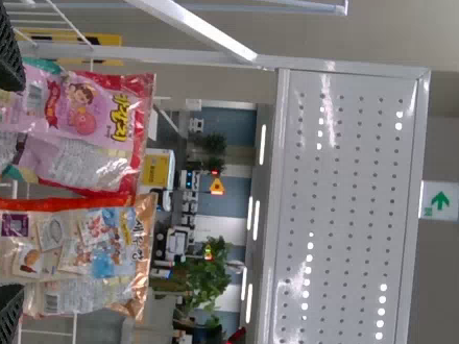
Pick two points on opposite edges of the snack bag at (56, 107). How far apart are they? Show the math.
Real size: about 13.7 cm
Edge pixels: (53, 184), (58, 66)
Size in the image = sqrt((58 - 53)^2 + (184 - 66)^2) = 118 px
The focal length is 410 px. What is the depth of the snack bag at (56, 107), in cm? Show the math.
Depth = focal length * real size / size in the image = 410 * 13.7 / 118 = 47.6 cm
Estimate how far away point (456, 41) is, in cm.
146.5
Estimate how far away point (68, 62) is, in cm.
163.8
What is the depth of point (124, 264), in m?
0.50
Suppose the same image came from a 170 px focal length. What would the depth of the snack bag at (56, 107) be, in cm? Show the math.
Depth = focal length * real size / size in the image = 170 * 13.7 / 118 = 19.7 cm
